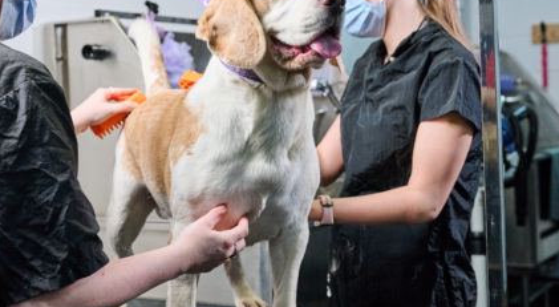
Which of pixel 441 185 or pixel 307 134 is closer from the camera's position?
pixel 307 134

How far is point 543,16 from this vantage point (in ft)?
14.5

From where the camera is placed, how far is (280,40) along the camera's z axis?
3.09 feet

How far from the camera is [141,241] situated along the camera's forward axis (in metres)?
1.23

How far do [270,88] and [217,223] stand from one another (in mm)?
173

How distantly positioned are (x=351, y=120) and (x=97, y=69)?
0.53 meters

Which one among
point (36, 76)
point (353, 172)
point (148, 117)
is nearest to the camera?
point (36, 76)

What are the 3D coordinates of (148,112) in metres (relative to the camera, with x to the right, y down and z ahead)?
(-0.19, -0.06, 1.15)

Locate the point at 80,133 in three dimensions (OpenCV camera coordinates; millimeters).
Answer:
(-306, -31, 1235)

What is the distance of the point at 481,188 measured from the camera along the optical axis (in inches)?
65.9

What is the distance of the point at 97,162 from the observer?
4.37 feet

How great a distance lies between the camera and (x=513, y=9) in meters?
4.48

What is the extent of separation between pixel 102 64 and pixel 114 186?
43cm

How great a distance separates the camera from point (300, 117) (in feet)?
3.27

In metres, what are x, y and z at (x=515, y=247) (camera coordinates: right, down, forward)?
(1.04, 0.41, 3.60)

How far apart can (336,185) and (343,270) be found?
0.20 meters

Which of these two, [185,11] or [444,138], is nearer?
[444,138]

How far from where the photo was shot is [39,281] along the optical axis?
0.77 metres

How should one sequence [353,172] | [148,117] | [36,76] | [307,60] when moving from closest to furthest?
1. [36,76]
2. [307,60]
3. [148,117]
4. [353,172]

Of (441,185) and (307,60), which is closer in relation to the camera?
(307,60)

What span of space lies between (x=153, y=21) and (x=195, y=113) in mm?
514

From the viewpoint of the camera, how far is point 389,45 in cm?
133

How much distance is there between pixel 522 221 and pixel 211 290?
252cm
